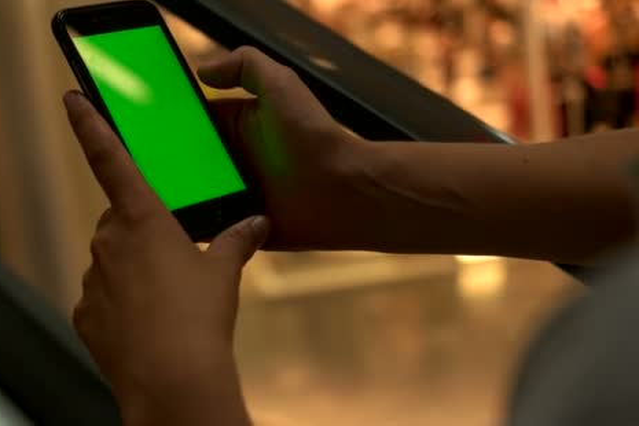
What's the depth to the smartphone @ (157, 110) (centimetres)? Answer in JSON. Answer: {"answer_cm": 98.5}
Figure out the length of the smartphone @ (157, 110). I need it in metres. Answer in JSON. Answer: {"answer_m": 0.132}
